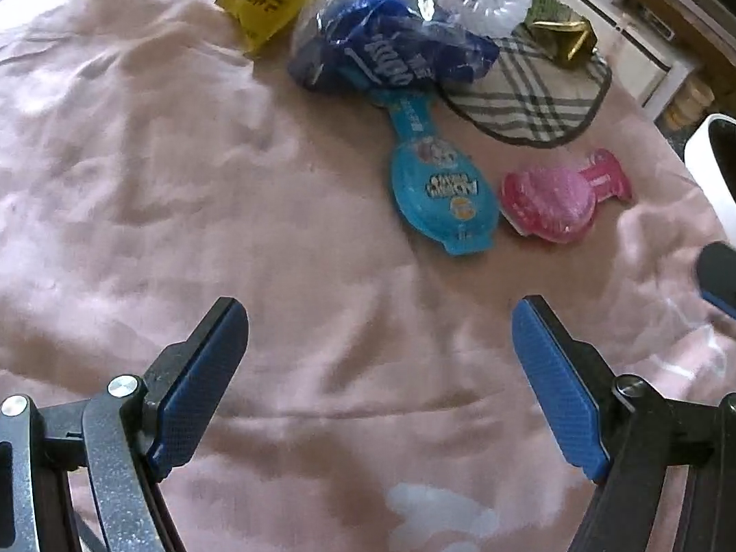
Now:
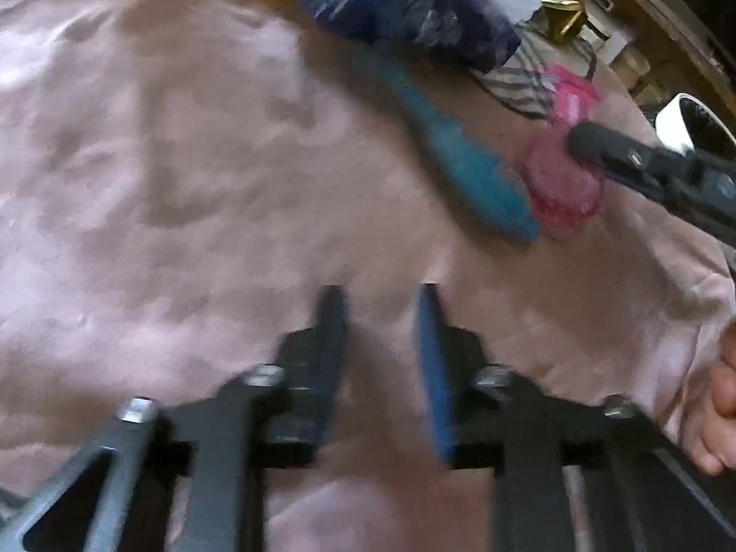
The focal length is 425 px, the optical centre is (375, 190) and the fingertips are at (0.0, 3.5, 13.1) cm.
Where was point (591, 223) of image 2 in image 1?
[568, 248]
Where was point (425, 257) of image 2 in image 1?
[351, 267]
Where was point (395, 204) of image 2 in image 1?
[329, 218]
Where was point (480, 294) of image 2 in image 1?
[411, 302]
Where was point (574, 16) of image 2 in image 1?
[580, 37]
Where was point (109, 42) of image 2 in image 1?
[113, 79]
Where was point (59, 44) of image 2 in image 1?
[76, 80]
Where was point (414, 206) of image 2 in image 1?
[349, 221]
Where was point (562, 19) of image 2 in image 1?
[569, 41]
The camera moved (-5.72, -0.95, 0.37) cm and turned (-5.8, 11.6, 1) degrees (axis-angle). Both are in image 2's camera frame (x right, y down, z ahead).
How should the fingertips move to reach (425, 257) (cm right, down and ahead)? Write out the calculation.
In image 1: (351, 267)
Lens distortion: small
Corrected for the turn = (351, 267) rotated by (5.8, -11.6, -1) degrees = (264, 226)
Shift in x = 264 - 425 = -161 px
Pixels from centre = 264 - 375 = -111 px
Depth = (focal length × move right - pixels from centre × move ahead) / shift = (425 × (-5.72) - (-111) × 0.37) / (-161) = (-2431 - (-41.07)) / (-161) = -2389.93 / (-161) = 14.8 cm
Right of the camera = (x - centre x) × depth / focal length = (425 - 375) × 14.8 / 425 = 1.7 cm
Down from the camera = (y - centre y) × depth / focal length = (257 - 190) × 14.8 / 425 = 2.3 cm
From the fingertips = (right, down, depth) - fingertips = (1.7, 2.3, 14.8) - (0.0, 3.5, 13.1) = (1.7, -1.2, 1.7) cm
Would the fingertips close on that exact spot? no
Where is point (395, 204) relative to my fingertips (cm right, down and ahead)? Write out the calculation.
In image 1: (329, 218)
Lens distortion: small
Corrected for the turn = (329, 218) rotated by (5.8, -11.6, -1) degrees = (239, 177)
Shift in x = 239 - 395 = -156 px
Pixels from centre = 239 - 375 = -136 px
Depth = (focal length × move right - pixels from centre × move ahead) / shift = (425 × (-5.72) - (-136) × 0.37) / (-156) = (-2431 - (-50.32)) / (-156) = -2380.68 / (-156) = 15.3 cm
Right of the camera = (x - centre x) × depth / focal length = (395 - 375) × 15.3 / 425 = 0.7 cm
Down from the camera = (y - centre y) × depth / focal length = (204 - 190) × 15.3 / 425 = 0.5 cm
From the fingertips = (right, down, depth) - fingertips = (0.7, 0.5, 15.3) - (0.0, 3.5, 13.1) = (0.7, -3.0, 2.2) cm
Would the fingertips close on that exact spot? no
